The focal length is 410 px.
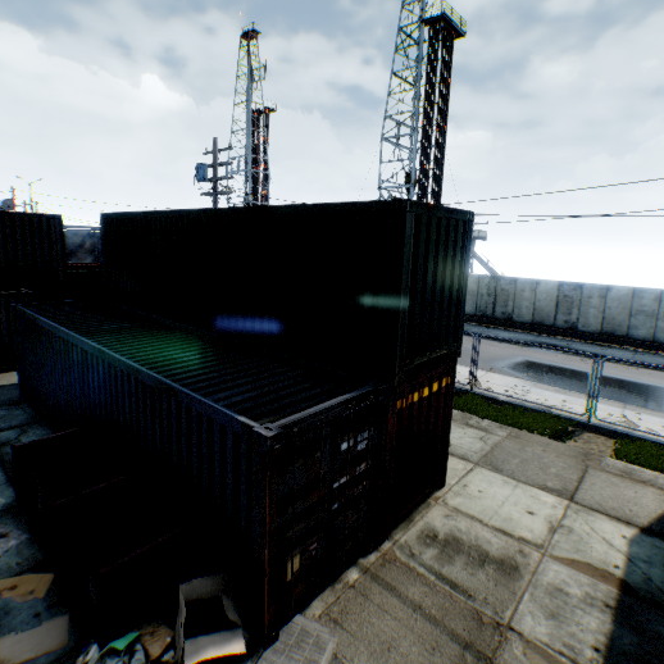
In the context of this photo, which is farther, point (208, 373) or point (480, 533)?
point (480, 533)

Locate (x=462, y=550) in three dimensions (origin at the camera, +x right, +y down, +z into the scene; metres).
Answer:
(2.29, 3.84, 7.54)

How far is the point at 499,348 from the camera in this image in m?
23.1

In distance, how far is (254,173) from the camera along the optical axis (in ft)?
200

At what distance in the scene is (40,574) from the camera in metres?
6.57

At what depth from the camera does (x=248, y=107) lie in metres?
63.2

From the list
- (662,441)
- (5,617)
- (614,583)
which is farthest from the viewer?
(662,441)

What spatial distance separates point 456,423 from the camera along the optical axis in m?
12.7

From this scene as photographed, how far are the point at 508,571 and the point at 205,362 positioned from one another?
648 centimetres

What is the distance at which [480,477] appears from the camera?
986 cm

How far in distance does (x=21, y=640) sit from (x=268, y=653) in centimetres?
327

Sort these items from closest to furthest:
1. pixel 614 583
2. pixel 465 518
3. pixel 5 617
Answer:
pixel 5 617 → pixel 614 583 → pixel 465 518

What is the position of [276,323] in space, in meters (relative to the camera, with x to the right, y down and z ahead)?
(-1.21, -0.21, 8.71)

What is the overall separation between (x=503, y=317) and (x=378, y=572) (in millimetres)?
23736

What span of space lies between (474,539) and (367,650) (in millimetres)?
3091

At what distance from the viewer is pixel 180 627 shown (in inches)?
213

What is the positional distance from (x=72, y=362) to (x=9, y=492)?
286 centimetres

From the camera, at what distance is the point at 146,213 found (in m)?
11.8

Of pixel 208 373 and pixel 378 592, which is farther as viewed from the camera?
pixel 208 373

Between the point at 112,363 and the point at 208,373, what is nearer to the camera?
the point at 208,373

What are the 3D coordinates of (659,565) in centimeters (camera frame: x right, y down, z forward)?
(564, 401, 741)

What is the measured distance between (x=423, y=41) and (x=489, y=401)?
39.3 meters

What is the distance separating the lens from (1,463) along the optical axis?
31.2 ft
